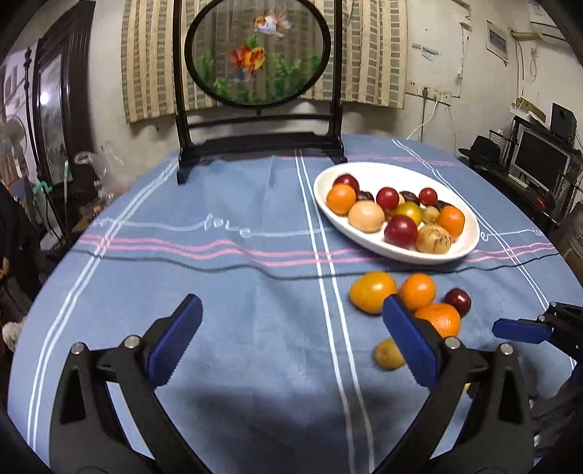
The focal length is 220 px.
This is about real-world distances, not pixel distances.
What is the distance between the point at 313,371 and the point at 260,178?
322 mm

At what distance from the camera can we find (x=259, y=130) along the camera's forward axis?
105.3 cm

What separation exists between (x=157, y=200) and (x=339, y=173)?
1.044 feet

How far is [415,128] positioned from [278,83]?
98.4 cm

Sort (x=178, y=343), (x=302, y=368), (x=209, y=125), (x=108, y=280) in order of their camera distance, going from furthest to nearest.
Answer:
(x=209, y=125)
(x=108, y=280)
(x=302, y=368)
(x=178, y=343)

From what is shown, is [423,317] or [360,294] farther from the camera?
[360,294]

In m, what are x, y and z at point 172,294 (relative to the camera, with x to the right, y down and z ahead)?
(-0.116, 0.061, 0.191)

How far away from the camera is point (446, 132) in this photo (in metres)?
1.013

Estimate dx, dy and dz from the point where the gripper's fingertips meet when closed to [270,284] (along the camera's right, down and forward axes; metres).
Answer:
(-0.019, 0.016, 0.076)

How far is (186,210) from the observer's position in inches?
12.45

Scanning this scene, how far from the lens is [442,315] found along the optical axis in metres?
0.137

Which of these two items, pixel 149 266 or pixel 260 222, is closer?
pixel 149 266

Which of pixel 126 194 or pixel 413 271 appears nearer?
pixel 413 271

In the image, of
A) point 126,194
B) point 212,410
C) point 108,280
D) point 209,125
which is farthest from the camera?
point 209,125

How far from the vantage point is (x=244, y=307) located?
18.7 centimetres

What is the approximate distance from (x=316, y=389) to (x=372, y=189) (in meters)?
0.317

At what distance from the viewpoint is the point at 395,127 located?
40.56 inches

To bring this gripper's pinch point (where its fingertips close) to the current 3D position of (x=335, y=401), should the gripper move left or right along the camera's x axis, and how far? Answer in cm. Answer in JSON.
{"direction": "right", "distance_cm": 3.1}

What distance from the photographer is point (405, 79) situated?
29.97 inches

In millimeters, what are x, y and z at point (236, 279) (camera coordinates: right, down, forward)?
(-53, 47, 210)

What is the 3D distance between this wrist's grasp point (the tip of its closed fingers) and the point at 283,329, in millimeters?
59

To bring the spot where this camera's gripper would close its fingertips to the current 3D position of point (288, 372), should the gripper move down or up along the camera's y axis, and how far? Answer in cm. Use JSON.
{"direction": "down", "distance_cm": 6.8}

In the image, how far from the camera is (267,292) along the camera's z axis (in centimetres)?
19.7

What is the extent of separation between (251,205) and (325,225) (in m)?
0.113

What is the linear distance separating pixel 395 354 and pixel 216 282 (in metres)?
0.171

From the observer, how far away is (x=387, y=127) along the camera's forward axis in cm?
103.3

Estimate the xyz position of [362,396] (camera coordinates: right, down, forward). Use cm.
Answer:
(5.1, 11.9, 12.2)
